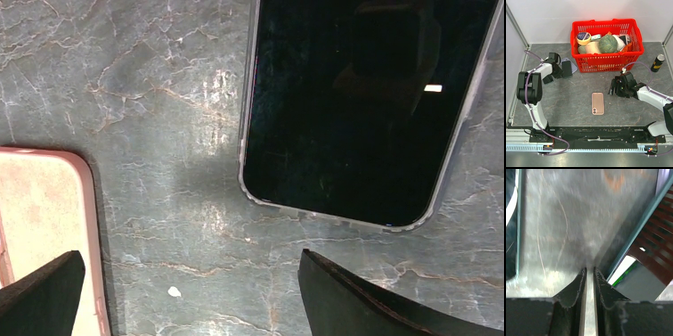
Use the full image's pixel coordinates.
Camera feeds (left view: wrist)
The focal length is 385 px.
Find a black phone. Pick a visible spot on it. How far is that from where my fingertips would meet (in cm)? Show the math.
Where the fingertips would meet: pixel (189, 260), depth ≈ 14.9 cm
Black phone: pixel (367, 107), depth ≈ 13.2 cm
Ahead = object depth - fingertip depth = 13.2 - 14.9 = -1.7 cm
Right of the fingertips ≈ 6.1 cm
Down from the fingertips ≈ -5.5 cm
Straight-line distance = √(ahead² + right² + down²) = √((-1.7)² + 6.1² + (-5.5)²) = 8.4 cm
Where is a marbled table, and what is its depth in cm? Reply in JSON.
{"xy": [175, 80], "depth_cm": 16.5}
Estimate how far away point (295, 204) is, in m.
0.155
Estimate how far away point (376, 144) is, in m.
0.135
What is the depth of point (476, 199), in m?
0.137
